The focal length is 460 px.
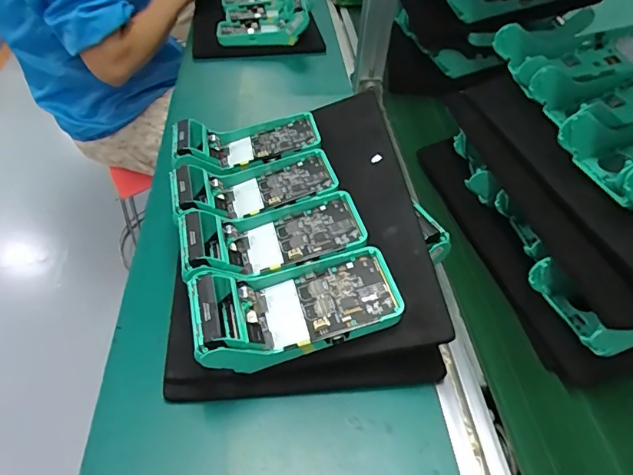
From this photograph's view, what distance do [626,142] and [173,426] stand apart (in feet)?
1.584

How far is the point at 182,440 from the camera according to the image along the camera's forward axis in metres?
0.378

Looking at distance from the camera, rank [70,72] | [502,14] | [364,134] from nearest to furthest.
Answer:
[364,134] → [502,14] → [70,72]

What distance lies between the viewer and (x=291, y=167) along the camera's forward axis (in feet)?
1.719

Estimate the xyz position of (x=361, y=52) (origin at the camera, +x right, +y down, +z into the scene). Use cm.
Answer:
(6.7, -28.2, 71.3)

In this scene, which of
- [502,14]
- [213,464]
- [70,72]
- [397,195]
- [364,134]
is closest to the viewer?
[213,464]

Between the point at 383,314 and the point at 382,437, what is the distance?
0.334 ft

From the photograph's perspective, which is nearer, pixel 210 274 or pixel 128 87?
pixel 210 274

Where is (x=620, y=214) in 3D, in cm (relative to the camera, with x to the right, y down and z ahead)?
(25.1, -1.9, 40.7)

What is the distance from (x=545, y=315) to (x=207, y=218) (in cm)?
32.9

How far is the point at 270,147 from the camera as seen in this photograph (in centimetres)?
56.3

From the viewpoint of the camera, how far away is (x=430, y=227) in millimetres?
461

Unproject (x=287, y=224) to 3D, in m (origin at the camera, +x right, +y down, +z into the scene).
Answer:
(-0.030, -0.013, 0.469)

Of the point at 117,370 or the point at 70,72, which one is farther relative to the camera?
the point at 70,72

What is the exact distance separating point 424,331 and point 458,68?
54.6 centimetres

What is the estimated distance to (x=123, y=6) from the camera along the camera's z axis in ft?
2.462

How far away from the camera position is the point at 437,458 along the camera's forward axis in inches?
15.01

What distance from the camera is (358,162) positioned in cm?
51.0

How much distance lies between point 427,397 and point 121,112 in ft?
2.711

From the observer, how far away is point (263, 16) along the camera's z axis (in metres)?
0.951

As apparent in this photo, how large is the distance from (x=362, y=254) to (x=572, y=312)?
20.1 centimetres

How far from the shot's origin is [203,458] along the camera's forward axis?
0.371 metres
